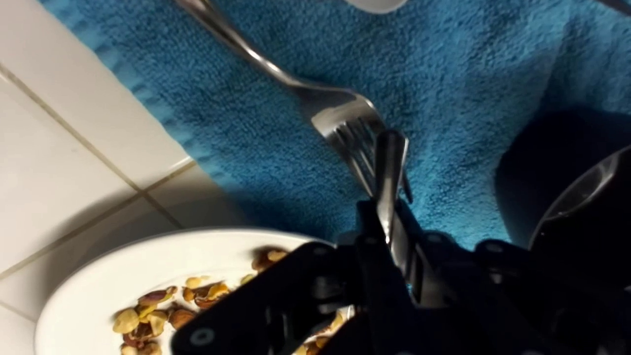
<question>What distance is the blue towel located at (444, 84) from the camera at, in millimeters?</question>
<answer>155 mm, roughly.</answer>
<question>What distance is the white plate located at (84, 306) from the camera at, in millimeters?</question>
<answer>179 mm, roughly.</answer>
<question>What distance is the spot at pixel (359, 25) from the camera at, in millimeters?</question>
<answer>136 mm, roughly.</answer>
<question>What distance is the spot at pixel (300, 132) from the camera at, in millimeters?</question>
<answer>160 mm, roughly.</answer>
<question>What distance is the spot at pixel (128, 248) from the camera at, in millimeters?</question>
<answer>160 mm, roughly.</answer>
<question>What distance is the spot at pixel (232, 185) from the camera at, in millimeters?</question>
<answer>171 mm, roughly.</answer>
